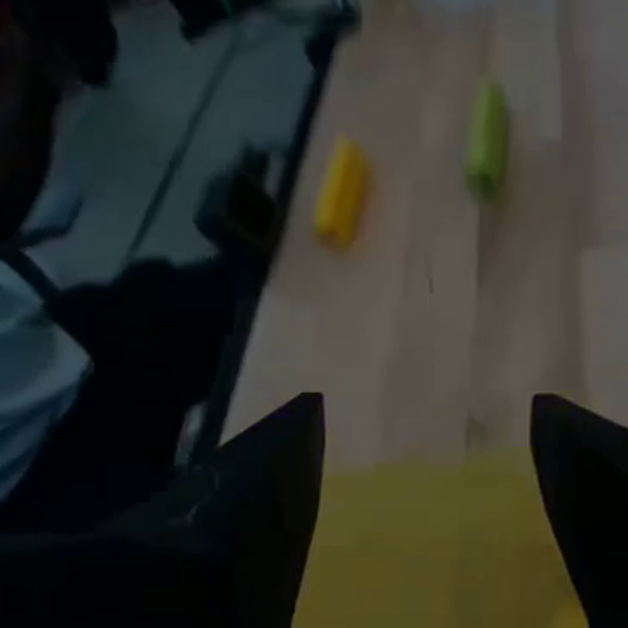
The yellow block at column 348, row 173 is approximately 2.7 cm in width.
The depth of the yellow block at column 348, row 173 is 36.9 cm.
